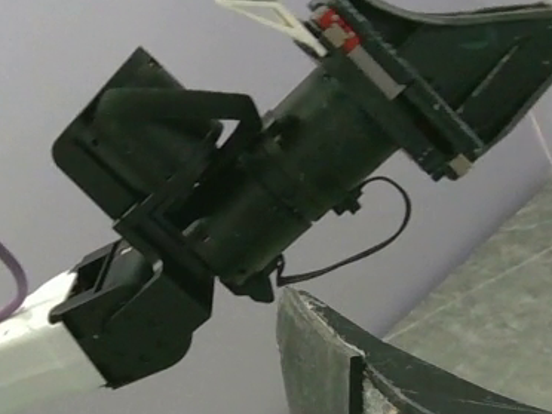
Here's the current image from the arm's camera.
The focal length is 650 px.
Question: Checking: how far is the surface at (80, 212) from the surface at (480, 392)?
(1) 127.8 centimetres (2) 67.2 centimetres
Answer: 2

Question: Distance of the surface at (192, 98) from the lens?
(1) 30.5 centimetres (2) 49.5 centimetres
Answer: 1

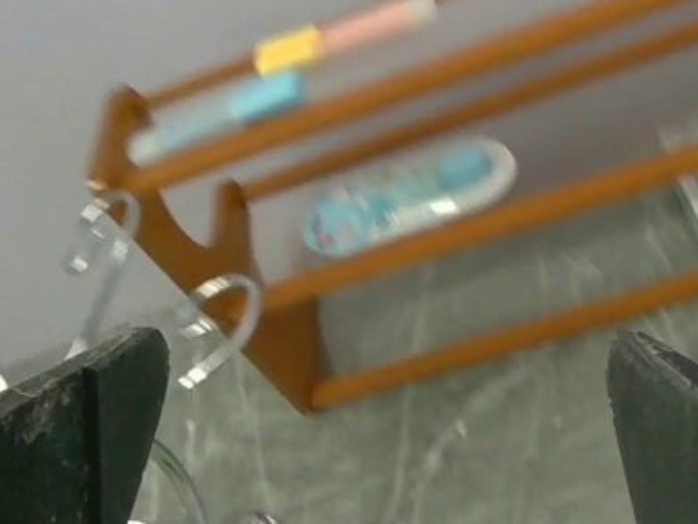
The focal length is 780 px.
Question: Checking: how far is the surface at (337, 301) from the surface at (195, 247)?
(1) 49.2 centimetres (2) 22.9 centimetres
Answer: 2

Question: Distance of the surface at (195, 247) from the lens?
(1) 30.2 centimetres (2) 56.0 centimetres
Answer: 2

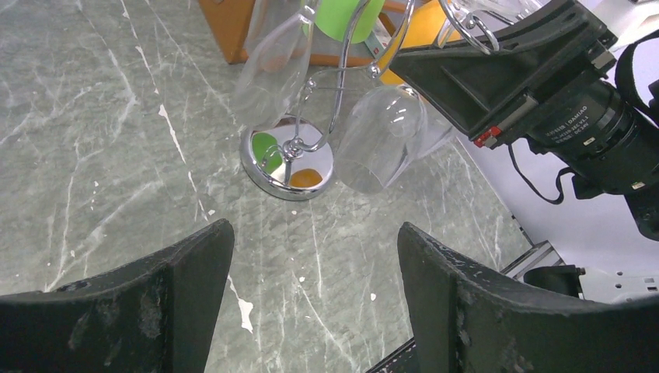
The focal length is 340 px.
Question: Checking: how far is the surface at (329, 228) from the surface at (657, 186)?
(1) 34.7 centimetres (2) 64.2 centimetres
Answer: 1

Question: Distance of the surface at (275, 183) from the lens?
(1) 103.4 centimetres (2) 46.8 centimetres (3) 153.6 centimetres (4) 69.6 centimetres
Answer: 2

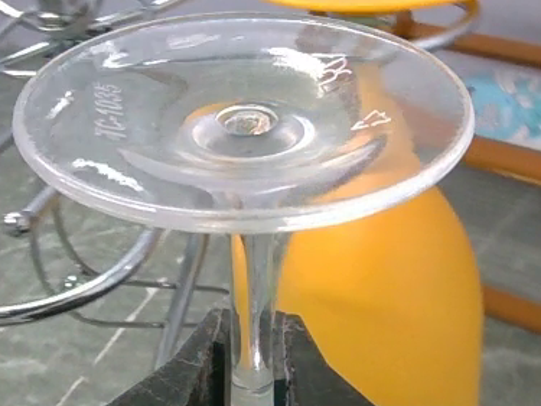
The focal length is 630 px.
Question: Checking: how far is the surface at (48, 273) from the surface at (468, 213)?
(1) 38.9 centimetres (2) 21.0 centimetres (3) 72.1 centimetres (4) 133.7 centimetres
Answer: 1

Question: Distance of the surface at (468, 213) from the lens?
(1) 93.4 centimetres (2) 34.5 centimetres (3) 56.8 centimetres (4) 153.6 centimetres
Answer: 3

